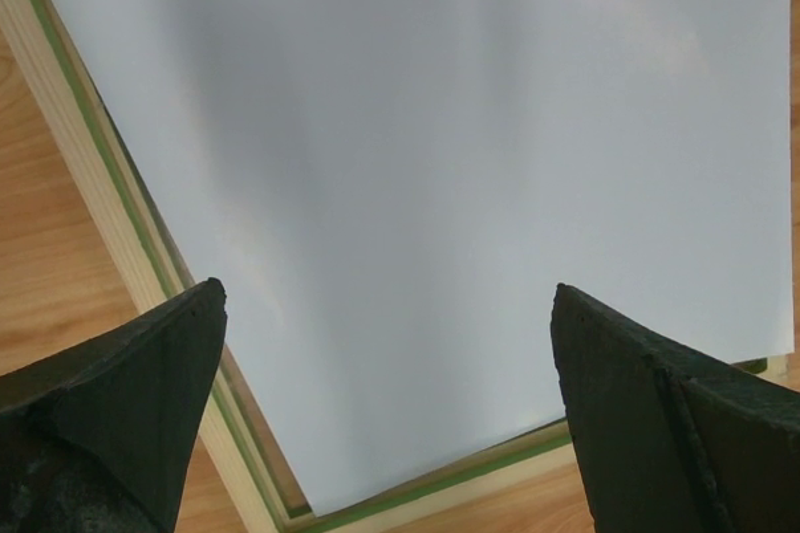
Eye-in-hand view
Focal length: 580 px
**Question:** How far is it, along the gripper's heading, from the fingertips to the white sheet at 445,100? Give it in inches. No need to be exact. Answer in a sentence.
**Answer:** The white sheet at 445,100 lies ahead of the gripper tips, along the gripper axis, by 6 in.

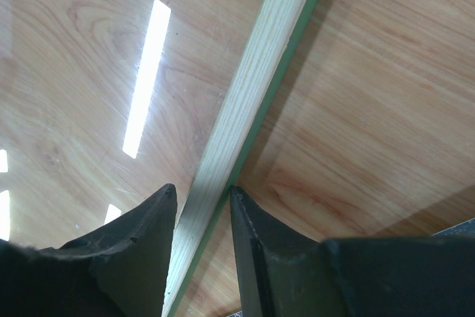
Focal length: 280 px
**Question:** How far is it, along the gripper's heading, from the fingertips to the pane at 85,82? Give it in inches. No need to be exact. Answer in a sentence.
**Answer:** The pane at 85,82 lies ahead of the gripper tips, along the gripper axis, by 3 in.

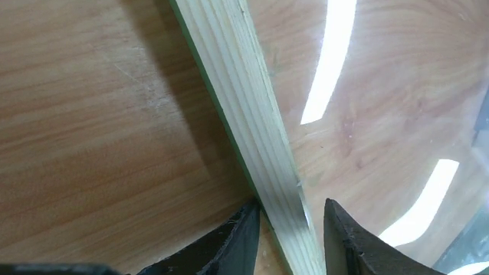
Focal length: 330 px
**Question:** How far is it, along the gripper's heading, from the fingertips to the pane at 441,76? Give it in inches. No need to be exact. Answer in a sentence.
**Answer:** The pane at 441,76 lies ahead of the gripper tips, along the gripper axis, by 5 in.

